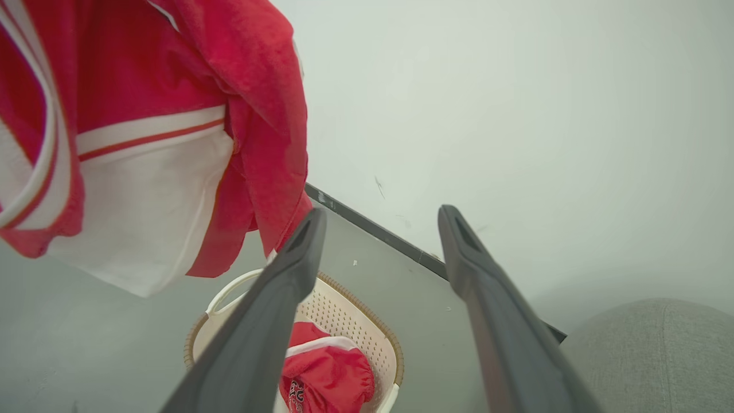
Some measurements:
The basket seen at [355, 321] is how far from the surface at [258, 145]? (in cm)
41.7
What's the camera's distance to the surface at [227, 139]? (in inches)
6.3
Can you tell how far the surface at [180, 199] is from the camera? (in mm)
148
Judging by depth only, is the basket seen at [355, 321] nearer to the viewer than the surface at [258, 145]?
no
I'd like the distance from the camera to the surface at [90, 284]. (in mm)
615
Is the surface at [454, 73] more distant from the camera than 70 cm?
no
